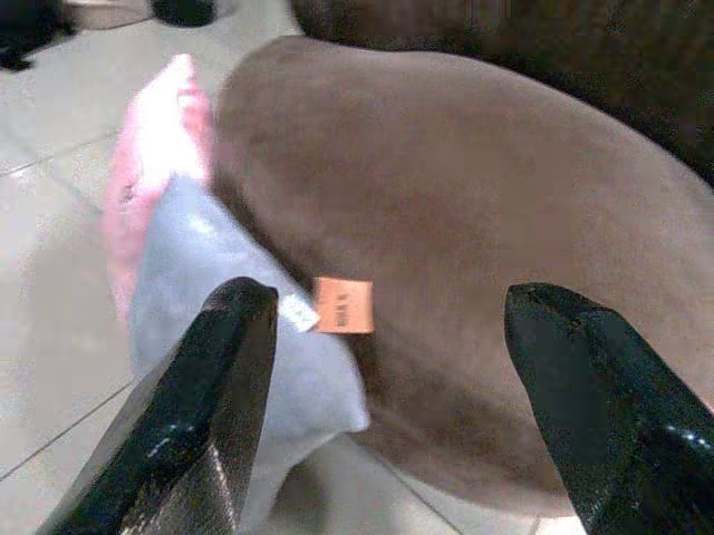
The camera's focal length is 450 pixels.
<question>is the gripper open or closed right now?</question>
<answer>it's open, with a wide gap between its two fingers.</answer>
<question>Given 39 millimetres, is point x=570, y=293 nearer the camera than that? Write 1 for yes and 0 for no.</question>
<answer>0</answer>
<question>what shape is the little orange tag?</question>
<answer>roughly square</answer>
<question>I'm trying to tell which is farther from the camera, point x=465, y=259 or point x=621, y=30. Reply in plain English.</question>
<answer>Point x=621, y=30 lies farther out.</answer>
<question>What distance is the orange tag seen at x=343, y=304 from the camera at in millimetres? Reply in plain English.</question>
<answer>That's 344 millimetres.</answer>
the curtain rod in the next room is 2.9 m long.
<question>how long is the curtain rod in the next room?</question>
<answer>2.9 m</answer>
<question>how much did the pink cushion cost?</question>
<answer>i can't tell its price from the photo.</answer>
